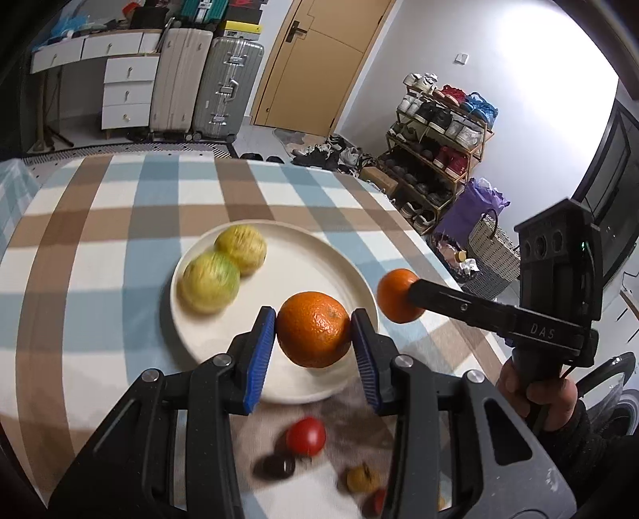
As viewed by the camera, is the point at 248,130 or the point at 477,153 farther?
the point at 248,130

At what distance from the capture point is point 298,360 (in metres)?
0.11

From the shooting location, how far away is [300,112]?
7.169 feet

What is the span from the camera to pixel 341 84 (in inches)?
82.40

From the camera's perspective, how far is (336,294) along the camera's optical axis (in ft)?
0.90

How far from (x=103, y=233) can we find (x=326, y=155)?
169.4 cm

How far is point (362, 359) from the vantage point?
0.312ft

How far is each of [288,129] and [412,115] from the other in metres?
1.31

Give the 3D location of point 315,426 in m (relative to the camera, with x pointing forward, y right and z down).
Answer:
(0.145, 0.002, 0.128)

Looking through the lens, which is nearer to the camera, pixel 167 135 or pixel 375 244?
pixel 375 244

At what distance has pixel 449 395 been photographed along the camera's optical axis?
6.3 cm

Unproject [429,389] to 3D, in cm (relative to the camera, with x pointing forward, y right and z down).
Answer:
(6.2, 3.7, 4.4)

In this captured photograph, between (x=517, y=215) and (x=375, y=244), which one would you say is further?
(x=517, y=215)

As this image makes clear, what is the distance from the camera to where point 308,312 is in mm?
116

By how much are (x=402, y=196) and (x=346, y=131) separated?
3.964 feet

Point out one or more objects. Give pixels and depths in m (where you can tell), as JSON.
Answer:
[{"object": "red tomato", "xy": [305, 436], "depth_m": 0.135}, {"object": "cream plate", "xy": [359, 279], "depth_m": 0.273}, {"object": "smaller-looking orange", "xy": [392, 294], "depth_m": 0.191}, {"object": "checked counter", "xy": [100, 319]}]

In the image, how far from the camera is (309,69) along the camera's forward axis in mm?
1839

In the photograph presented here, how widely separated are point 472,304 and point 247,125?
2.31m
